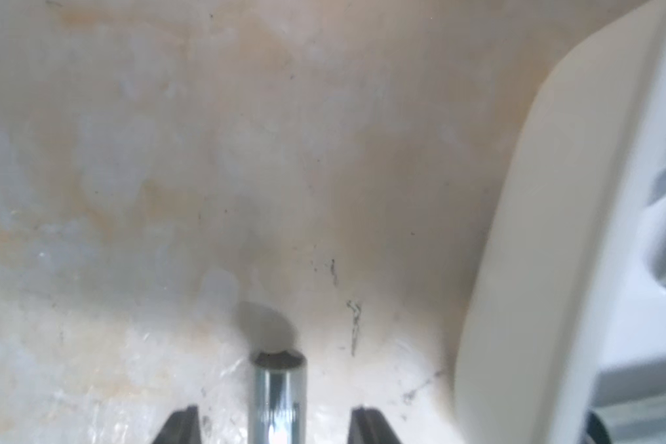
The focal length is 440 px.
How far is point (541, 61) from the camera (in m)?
0.140
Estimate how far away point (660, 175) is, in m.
0.137
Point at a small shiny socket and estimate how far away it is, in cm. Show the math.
Pixel: (278, 414)
Opposite edges: (250, 405), (306, 407)
Apparent size = sqrt((306 - 250)**2 + (407 - 405)**2) = 56 px
Physical size ~ 1.6 cm
Distance = focal length * physical size / apparent size = 440 * 1.6 / 56 = 12.6 cm
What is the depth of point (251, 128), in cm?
13.9
